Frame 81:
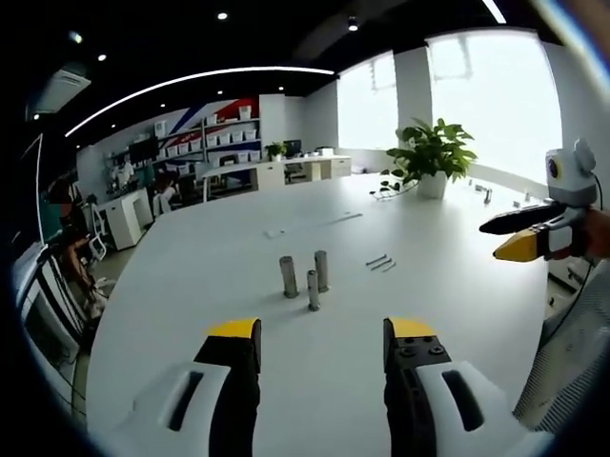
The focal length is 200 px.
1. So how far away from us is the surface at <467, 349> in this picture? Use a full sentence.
Relative to the camera, the surface at <467, 349> sits at a depth of 16.7 centimetres.
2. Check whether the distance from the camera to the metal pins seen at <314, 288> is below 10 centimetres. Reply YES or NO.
NO
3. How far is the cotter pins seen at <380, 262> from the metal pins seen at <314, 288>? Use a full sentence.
distance from the cotter pins seen at <380, 262> to the metal pins seen at <314, 288> is roughly 17.1 centimetres
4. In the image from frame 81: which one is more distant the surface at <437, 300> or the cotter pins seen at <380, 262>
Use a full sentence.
Comparing how far the surface at <437, 300> and the cotter pins seen at <380, 262> are from the camera, the farther is the cotter pins seen at <380, 262>.
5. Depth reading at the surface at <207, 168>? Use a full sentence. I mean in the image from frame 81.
The estimated depth of the surface at <207, 168> from the camera is 419.8 centimetres.
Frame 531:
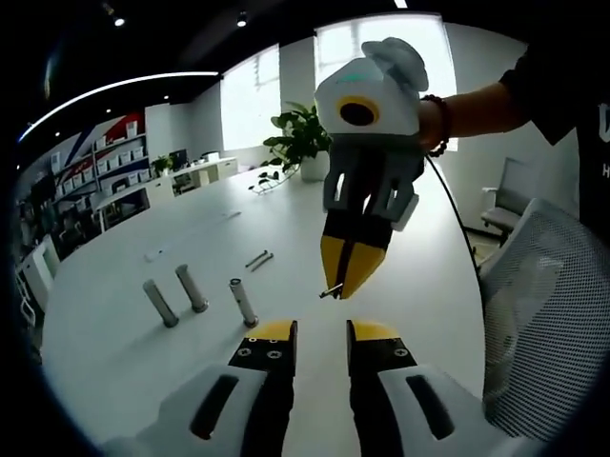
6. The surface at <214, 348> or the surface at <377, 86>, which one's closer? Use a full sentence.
Comparing the surface at <377, 86> with the surface at <214, 348>, the nearer to the camera is the surface at <377, 86>.
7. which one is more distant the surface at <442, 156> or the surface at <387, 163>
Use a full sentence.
Between the surface at <442, 156> and the surface at <387, 163>, the object deeper in the scene is the surface at <442, 156>.
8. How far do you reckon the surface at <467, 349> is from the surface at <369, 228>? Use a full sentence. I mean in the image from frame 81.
In the real scene, the surface at <467, 349> and the surface at <369, 228> are separated by 39.4 centimetres, point to point.
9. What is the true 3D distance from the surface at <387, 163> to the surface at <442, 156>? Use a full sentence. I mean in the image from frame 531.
The distance of the surface at <387, 163> from the surface at <442, 156> is about 226.7 centimetres.
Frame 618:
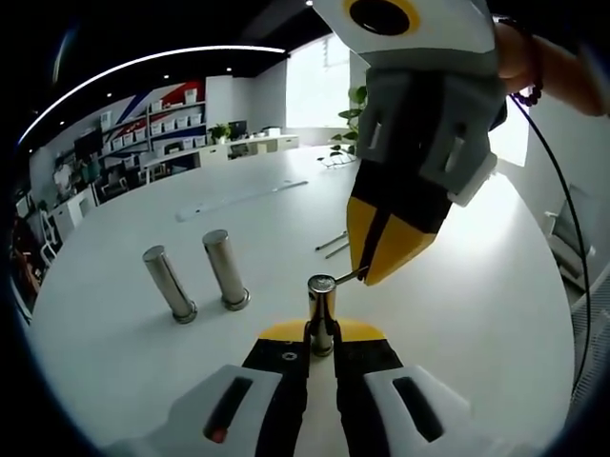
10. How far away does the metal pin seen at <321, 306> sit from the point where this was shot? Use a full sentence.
Along the camera's viewing axis, the metal pin seen at <321, 306> is 9.3 centimetres out.
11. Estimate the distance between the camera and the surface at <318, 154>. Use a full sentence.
The camera sees the surface at <318, 154> at a depth of 88.0 centimetres.
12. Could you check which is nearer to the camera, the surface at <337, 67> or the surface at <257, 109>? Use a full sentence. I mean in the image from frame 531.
From the camera's viewpoint, the closer of the surface at <337, 67> and the surface at <257, 109> is the surface at <337, 67>.
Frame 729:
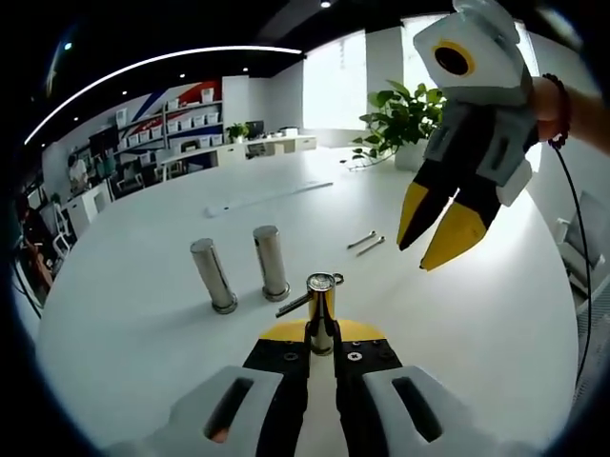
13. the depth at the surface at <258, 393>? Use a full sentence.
The surface at <258, 393> sits 4.5 centimetres from the camera.
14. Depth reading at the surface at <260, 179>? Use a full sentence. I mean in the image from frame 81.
Measured from the camera, the surface at <260, 179> is 284.3 centimetres away.
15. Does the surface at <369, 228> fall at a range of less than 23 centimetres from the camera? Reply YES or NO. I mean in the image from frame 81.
NO
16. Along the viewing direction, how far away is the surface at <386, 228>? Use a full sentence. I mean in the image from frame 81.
The distance from the camera to the surface at <386, 228> comes out to 51.8 centimetres.
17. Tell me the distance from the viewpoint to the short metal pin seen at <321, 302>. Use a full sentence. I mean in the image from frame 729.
The camera is separated from the short metal pin seen at <321, 302> by 9.2 centimetres.
